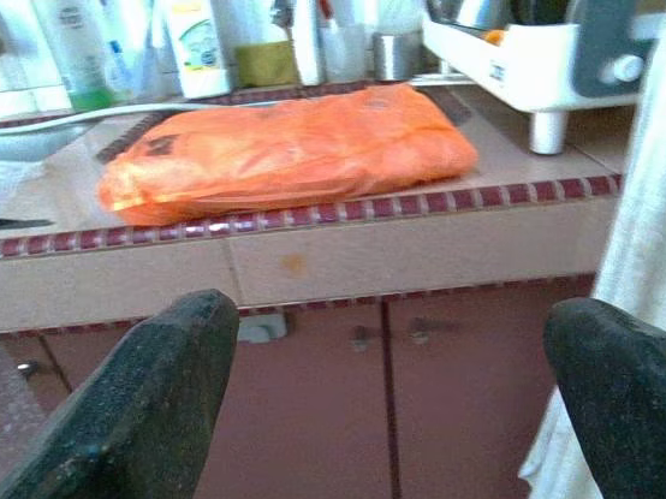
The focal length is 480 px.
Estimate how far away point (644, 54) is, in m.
0.297
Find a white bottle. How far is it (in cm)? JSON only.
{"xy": [196, 46], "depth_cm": 72.7}
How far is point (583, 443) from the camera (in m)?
0.087
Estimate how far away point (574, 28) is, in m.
0.303
